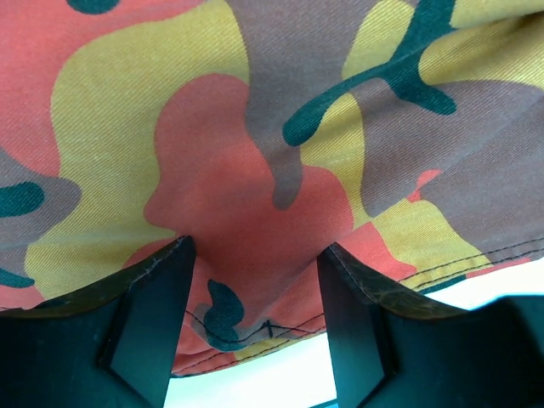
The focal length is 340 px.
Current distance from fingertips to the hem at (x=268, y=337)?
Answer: Approximately 2.5 in.
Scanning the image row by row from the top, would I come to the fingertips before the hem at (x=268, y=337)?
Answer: Yes.
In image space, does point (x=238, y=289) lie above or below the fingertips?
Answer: Below.
